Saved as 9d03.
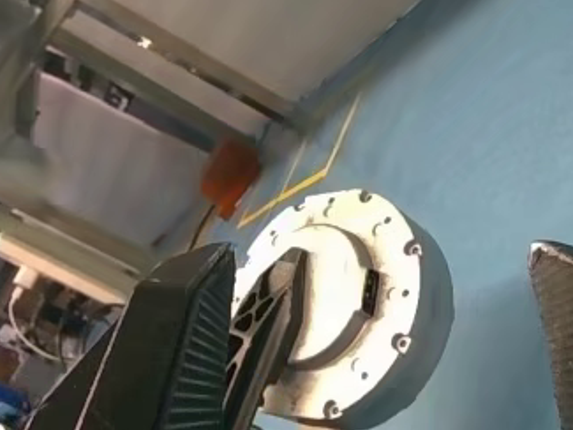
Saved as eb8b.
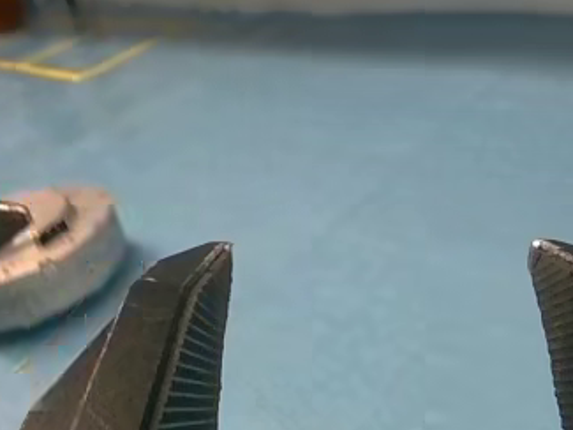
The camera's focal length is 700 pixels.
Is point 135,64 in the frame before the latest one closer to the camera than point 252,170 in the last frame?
no
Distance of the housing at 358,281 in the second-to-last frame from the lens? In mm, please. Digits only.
249
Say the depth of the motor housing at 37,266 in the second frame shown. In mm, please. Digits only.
336
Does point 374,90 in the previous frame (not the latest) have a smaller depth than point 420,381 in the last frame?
no
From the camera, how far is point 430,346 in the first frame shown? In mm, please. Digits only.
241
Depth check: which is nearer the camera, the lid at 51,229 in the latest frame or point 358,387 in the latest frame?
point 358,387 in the latest frame
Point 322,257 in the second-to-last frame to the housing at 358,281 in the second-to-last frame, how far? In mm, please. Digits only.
25
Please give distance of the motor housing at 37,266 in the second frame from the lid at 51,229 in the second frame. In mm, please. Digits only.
26
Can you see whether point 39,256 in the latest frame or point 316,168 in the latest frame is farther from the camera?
point 316,168 in the latest frame
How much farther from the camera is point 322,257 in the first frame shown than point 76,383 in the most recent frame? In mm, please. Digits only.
199
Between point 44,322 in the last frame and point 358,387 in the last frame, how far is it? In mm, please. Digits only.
169
